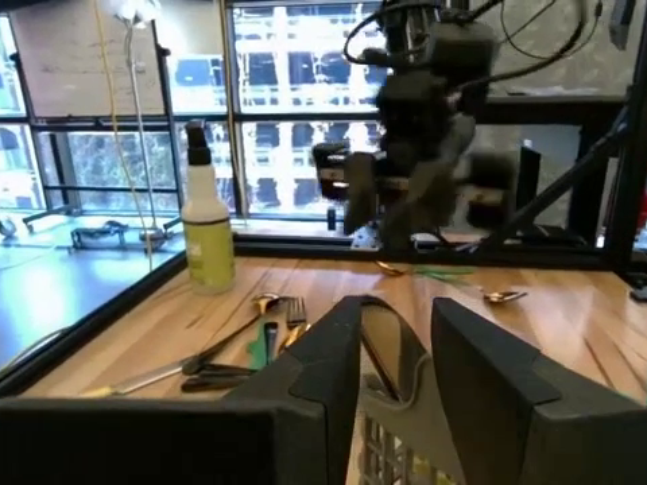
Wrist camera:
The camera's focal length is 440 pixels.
1. Which has more distance from the camera: pixel (314,220) or pixel (321,357)?
Pixel (314,220)
2. How far is pixel (177,26) to pixel (345,325)? Round it.
Approx. 3.8 m
3. Estimate depth: pixel (345,325). Round it.
Approx. 0.1 m
4. Is pixel (415,74) further back in the scene than pixel (255,90)? Write 1 for yes and 0 for no.
0
